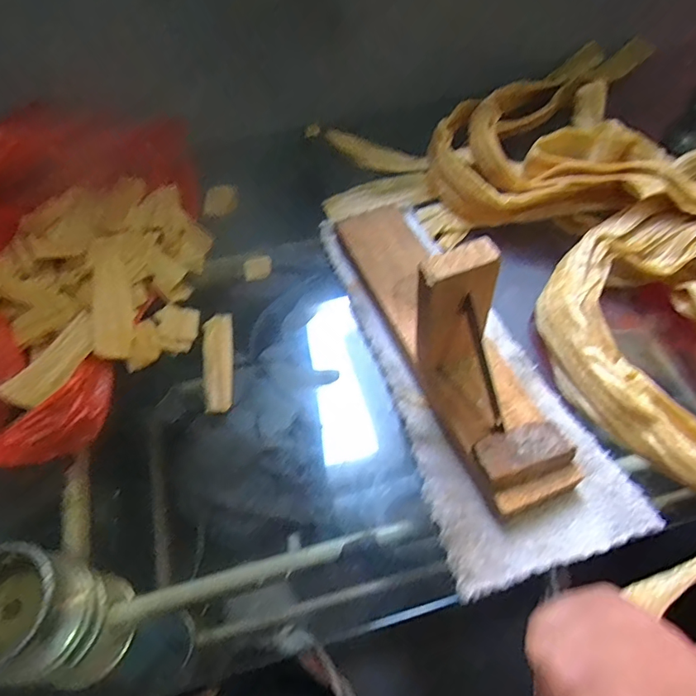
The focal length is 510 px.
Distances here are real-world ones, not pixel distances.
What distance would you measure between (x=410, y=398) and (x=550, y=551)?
0.433 feet

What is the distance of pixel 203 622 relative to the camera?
1.913ft

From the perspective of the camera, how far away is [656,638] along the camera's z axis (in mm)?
200

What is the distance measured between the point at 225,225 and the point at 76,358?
30.7 cm

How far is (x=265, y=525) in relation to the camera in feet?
2.396

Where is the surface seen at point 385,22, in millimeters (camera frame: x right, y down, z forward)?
(41, -356, 555)

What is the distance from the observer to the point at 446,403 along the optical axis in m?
0.351

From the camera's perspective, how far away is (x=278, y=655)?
59.1 cm

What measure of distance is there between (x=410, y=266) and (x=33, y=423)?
0.298m

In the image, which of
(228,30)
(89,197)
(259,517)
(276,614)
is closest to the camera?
(89,197)

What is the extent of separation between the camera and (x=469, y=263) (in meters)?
0.284

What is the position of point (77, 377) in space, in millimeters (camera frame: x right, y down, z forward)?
(-195, 21, 366)

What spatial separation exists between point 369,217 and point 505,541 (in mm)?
286

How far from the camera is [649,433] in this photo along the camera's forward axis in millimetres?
331

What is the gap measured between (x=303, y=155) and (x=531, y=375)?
37.5cm

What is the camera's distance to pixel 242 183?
0.610m

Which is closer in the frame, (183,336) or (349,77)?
(183,336)

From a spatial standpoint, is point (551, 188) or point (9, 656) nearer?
point (9, 656)

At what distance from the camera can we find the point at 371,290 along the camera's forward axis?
41.2 centimetres

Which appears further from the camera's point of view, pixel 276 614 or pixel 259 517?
pixel 259 517

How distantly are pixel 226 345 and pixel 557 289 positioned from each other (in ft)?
0.859

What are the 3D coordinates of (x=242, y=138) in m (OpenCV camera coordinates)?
(-0.122, -0.242, 0.586)

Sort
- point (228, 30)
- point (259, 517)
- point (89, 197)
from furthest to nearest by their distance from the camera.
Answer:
point (259, 517)
point (228, 30)
point (89, 197)
